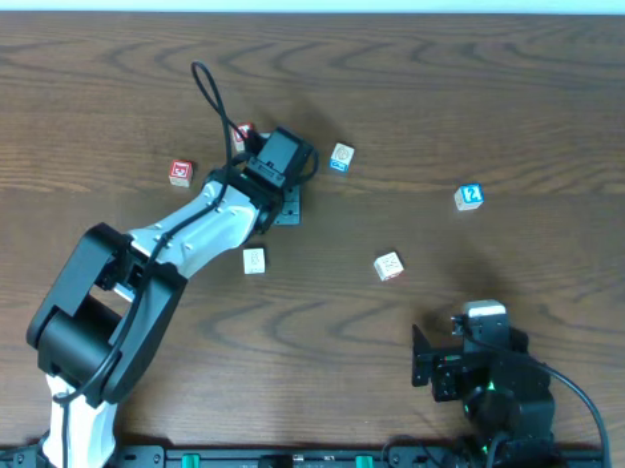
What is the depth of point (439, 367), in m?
0.72
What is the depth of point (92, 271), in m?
0.49
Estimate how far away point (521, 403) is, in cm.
58.1
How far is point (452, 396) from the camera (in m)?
0.75
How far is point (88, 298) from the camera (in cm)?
52.7
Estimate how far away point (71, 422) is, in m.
0.58
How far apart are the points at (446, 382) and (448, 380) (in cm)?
0.4
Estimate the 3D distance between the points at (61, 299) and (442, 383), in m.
0.47
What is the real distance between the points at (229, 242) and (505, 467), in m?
0.37
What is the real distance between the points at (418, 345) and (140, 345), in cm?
39.6
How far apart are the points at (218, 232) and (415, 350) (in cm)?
31.1
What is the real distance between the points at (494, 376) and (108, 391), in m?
0.38
